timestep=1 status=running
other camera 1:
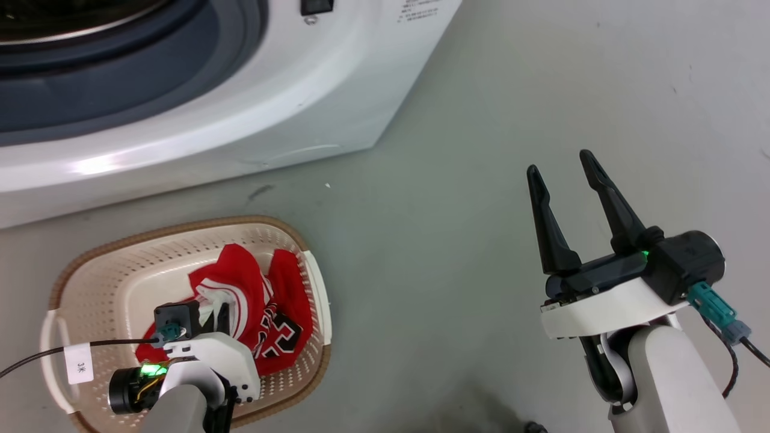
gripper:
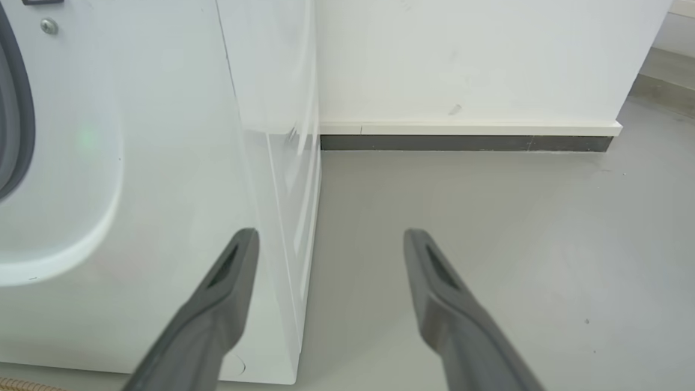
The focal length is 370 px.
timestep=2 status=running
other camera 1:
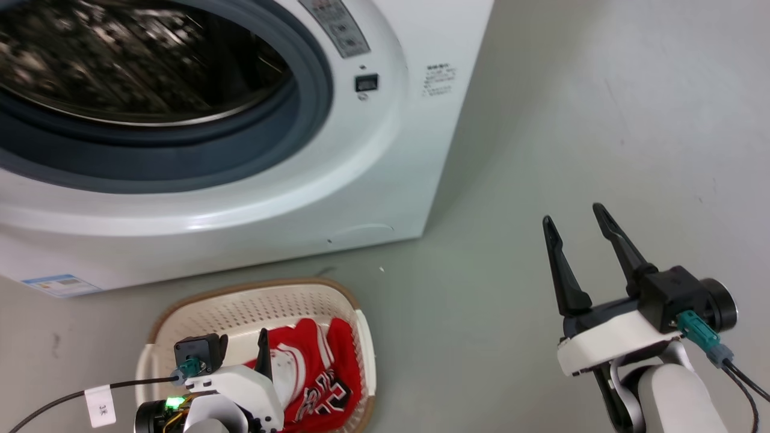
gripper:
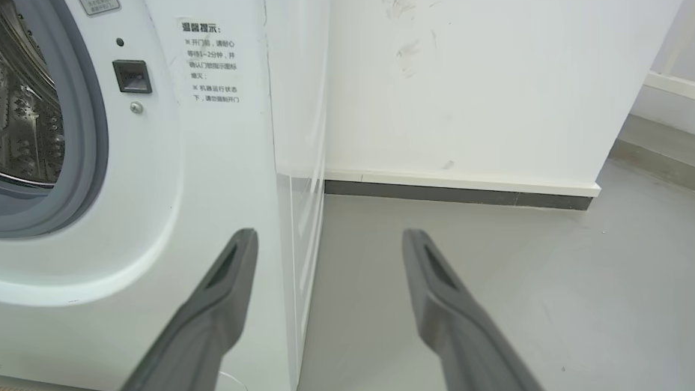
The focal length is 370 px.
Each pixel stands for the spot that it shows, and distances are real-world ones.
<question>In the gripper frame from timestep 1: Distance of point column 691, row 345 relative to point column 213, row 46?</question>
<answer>around 28.6 inches</answer>
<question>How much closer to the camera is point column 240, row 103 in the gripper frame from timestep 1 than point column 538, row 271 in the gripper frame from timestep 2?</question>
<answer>22.8 inches</answer>
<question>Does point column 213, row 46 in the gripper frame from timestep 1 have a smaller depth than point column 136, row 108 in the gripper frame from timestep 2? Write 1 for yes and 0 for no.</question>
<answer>1</answer>
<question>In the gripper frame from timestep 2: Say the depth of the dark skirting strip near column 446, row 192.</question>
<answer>around 38.0 inches</answer>
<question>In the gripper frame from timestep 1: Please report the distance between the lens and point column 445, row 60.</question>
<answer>around 30.7 inches</answer>
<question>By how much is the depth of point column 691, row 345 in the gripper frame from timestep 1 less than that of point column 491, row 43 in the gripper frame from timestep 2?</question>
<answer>9.3 inches</answer>
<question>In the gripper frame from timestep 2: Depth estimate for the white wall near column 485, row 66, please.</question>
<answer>around 31.1 inches</answer>
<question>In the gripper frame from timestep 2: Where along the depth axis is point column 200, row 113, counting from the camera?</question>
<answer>around 9.5 inches</answer>
